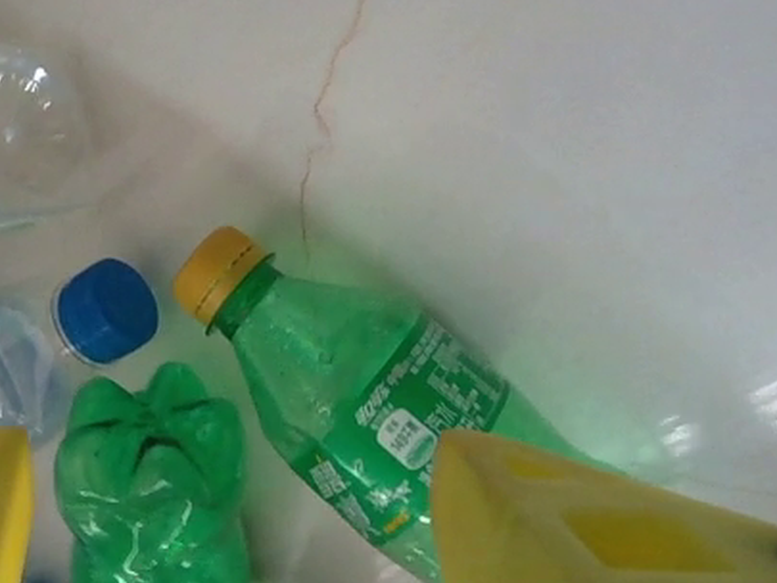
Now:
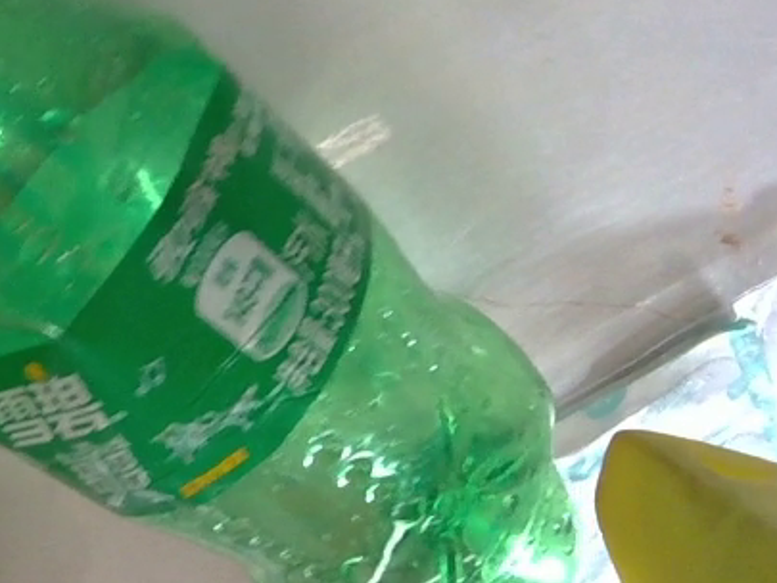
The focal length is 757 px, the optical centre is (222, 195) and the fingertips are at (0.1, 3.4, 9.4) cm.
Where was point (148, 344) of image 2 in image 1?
[354, 451]
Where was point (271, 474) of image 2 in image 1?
[421, 528]
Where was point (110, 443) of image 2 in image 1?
[349, 497]
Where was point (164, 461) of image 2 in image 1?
[372, 511]
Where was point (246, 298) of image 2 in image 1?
[402, 439]
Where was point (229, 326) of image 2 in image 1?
[392, 451]
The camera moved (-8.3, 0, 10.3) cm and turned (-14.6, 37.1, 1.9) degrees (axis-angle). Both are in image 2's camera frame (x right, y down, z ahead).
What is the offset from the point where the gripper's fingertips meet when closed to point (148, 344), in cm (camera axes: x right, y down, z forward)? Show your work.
Match in image 1: (354, 451)
Lens distortion: small
Corrected for the turn = (354, 451) rotated by (14.6, -37.1, -1.9) degrees = (-157, 262)
Parallax in x = -157 - 148 = -305 px
Pixels from centre = -157 - 222 = -379 px
Depth = (focal length * move right - pixels from centre * move ahead) / parallax = (757 * (-8.3) - (-379) * 10.3) / (-305) = (-6283.1 - (-3903.7)) / (-305) = -2379.4 / (-305) = 7.8 cm
Right of the camera = (x - centre x) * depth / focal length = (148 - 222) * 7.8 / 757 = -0.8 cm
Down from the camera = (y - centre y) * depth / focal length = (344 - 195) * 7.8 / 757 = 1.5 cm
From the fingertips = (right, down, depth) - fingertips = (-0.8, 1.5, 7.8) - (0.1, 3.4, 9.4) = (-0.9, -1.9, -1.6) cm
Between the fingers? no
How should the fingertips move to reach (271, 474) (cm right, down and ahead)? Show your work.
Match in image 1: (421, 528)
Lens distortion: small
Corrected for the turn = (421, 528) rotated by (14.6, -37.1, -1.9) degrees = (-81, 322)
Parallax in x = -81 - 271 = -352 px
Pixels from centre = -81 - 222 = -303 px
Depth = (focal length * move right - pixels from centre * move ahead) / parallax = (757 * (-8.3) - (-303) * 10.3) / (-352) = (-6283.1 - (-3120.9)) / (-352) = -3162.2 / (-352) = 9.0 cm
Right of the camera = (x - centre x) * depth / focal length = (271 - 222) * 9.0 / 757 = 0.6 cm
Down from the camera = (y - centre y) * depth / focal length = (474 - 195) * 9.0 / 757 = 3.3 cm
From the fingertips = (right, down, depth) - fingertips = (0.6, 3.3, 9.0) - (0.1, 3.4, 9.4) = (0.5, -0.1, -0.4) cm
Between the fingers? yes
